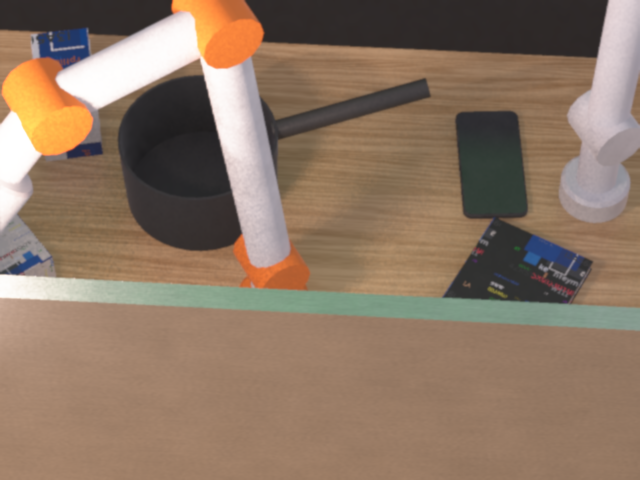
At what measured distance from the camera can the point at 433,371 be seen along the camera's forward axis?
4.954 feet

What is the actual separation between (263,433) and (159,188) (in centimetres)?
60.7

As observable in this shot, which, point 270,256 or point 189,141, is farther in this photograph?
point 189,141

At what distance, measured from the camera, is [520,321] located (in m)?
1.451

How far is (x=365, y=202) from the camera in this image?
2150 mm

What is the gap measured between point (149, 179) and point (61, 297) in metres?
0.708

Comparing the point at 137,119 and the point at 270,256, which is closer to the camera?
the point at 270,256

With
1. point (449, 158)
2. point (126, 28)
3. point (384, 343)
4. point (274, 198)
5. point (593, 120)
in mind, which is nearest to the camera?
point (384, 343)

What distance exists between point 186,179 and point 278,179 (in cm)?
10.1

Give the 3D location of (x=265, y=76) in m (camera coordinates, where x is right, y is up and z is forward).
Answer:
(-0.063, 0.188, 2.255)

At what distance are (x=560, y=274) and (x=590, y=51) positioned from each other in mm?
754

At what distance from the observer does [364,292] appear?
6.825 ft

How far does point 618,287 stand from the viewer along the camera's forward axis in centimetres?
208.3

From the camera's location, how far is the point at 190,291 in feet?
4.813

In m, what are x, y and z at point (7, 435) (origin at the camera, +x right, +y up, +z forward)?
(-0.260, -0.162, 1.633)

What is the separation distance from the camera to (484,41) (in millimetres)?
2752

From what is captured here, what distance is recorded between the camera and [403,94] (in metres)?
2.085
